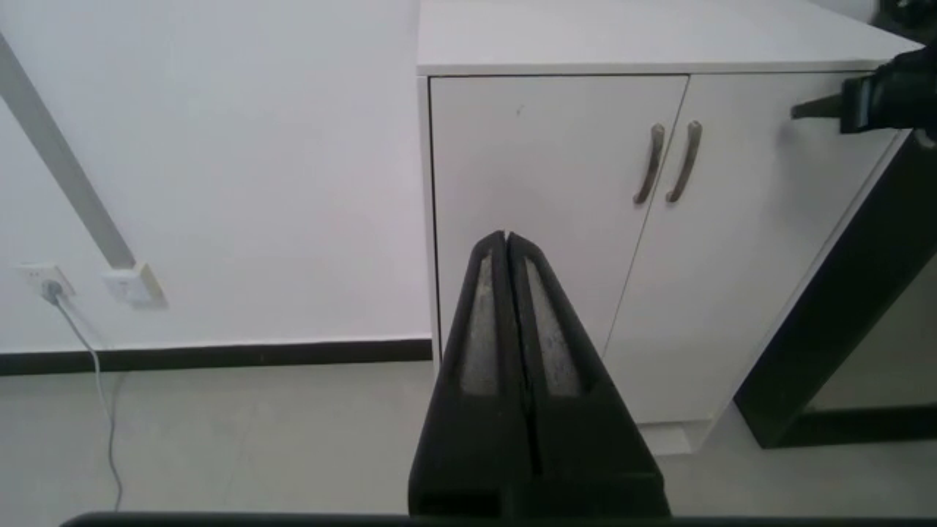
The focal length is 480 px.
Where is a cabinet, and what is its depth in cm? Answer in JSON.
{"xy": [557, 205], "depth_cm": 44.3}
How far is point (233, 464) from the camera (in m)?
0.802
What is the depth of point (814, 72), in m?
0.379
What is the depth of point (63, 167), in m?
0.635
